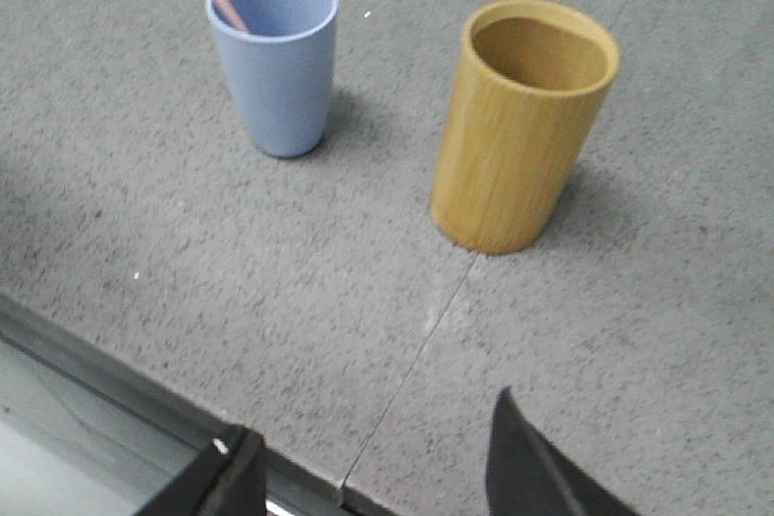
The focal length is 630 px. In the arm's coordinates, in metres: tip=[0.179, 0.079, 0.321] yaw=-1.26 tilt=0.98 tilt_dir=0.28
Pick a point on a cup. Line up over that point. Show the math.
Cup: pixel (537, 69)
Going straight down, the gripper lands: below the picture
Offset right in the picture ≈ 0.105 m
Offset up in the picture ≈ 0.282 m
Picture right, in the arm's axes = (cos(yaw), sin(yaw)) = (cos(-1.26), sin(-1.26)) = (0.306, -0.952)
Picture up, in the arm's axes = (-sin(yaw), cos(yaw)) = (0.952, 0.306)
Move = offset right × picture right + offset up × picture up = 0.105 × (0.306, -0.952) + 0.282 × (0.952, 0.306) = (0.301, -0.014) m
Goal = tip + move = (0.179, 0.079) + (0.301, -0.014) = (0.480, 0.065) m
Length of the move = √(0.301² + (-0.014)²) = 0.301 m
Already lined up (within 0.02 m)? 0.301 ≥ 0.02, so no
